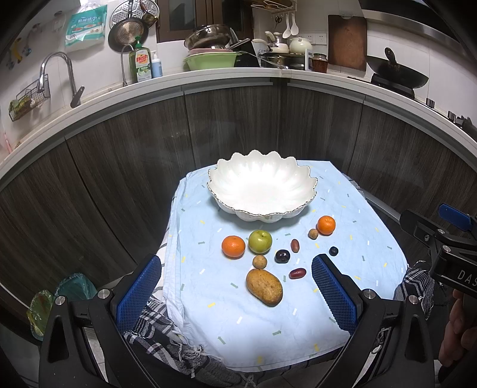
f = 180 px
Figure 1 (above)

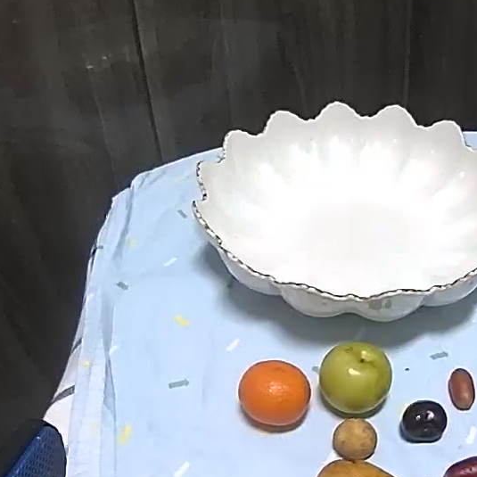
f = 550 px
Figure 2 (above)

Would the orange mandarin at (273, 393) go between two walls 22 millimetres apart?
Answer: no
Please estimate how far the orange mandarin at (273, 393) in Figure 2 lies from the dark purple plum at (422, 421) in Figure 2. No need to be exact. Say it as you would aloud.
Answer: ninety-five millimetres
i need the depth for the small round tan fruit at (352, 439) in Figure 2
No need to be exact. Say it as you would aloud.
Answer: three hundred twenty-three millimetres
